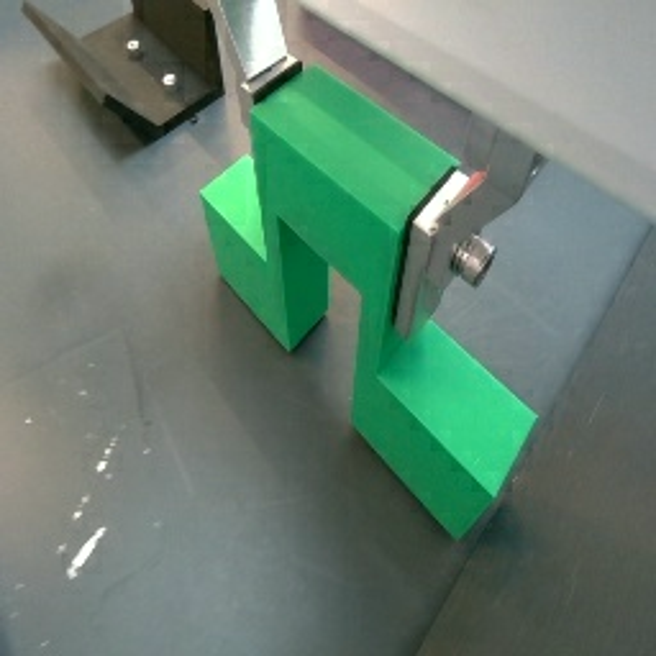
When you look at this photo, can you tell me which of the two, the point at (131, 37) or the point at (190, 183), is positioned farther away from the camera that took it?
point at (131, 37)
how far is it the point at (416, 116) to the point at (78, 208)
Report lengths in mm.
238
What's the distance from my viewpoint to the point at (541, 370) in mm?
208
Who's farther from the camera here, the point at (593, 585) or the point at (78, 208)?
point at (78, 208)
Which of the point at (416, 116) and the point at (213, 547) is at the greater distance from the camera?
point at (416, 116)
